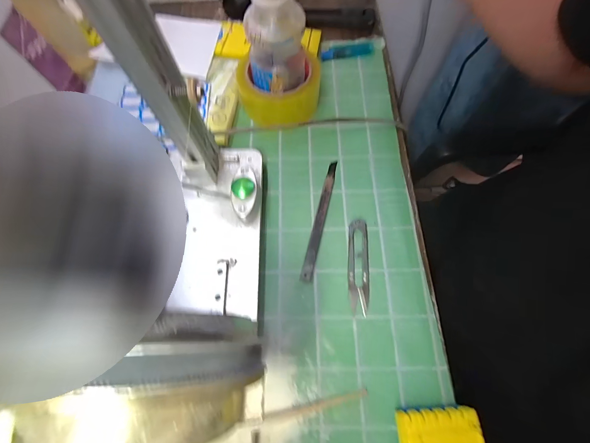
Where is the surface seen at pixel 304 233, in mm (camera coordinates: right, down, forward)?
(11, 14, 327)

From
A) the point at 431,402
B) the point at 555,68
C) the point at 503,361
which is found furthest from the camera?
the point at 503,361

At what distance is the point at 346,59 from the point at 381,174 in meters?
0.188

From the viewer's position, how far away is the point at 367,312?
0.961 ft

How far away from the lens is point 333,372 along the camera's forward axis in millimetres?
274

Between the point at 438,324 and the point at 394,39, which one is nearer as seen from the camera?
the point at 438,324

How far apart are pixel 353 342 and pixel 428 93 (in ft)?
1.833

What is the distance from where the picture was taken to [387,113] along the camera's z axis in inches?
14.82

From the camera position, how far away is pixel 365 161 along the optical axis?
364 mm

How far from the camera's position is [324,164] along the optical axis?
14.14 inches

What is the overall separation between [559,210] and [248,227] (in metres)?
0.373

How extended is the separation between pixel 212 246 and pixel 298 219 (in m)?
0.101

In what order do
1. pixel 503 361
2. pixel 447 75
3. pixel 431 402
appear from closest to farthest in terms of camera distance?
pixel 431 402 < pixel 503 361 < pixel 447 75

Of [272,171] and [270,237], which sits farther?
[272,171]

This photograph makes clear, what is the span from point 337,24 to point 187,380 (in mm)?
493

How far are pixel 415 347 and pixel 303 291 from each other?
0.124 meters

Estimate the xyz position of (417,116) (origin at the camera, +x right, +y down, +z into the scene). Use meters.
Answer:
(0.287, -0.247, 0.670)

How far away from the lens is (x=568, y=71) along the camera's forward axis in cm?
29.1

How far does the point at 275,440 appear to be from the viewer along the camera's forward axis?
0.257 metres

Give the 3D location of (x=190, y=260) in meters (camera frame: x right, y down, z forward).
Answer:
(-0.108, 0.040, 0.293)

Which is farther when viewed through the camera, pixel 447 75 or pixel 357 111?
pixel 447 75

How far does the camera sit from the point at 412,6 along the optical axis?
48.5 cm

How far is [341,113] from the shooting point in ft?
1.282
